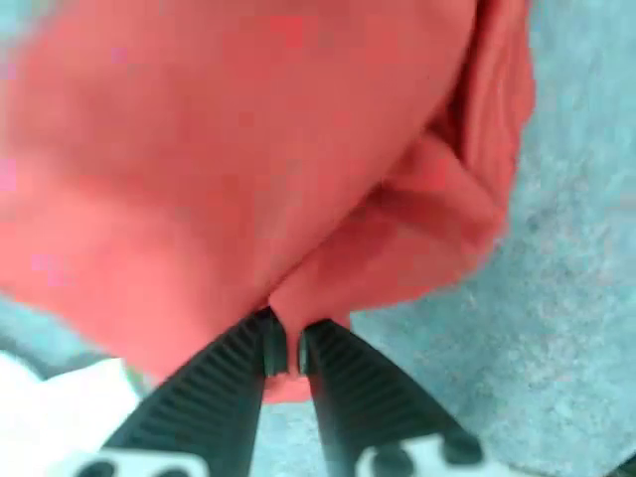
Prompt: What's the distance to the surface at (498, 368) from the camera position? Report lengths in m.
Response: 0.211 metres

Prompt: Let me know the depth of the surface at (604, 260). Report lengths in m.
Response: 0.193 metres

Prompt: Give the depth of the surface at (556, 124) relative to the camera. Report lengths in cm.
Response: 17.4 centimetres

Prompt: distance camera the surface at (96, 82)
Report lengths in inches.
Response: 6.2 inches

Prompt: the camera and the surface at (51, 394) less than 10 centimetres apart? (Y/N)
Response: N

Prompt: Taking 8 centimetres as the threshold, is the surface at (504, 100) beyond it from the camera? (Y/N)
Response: Y

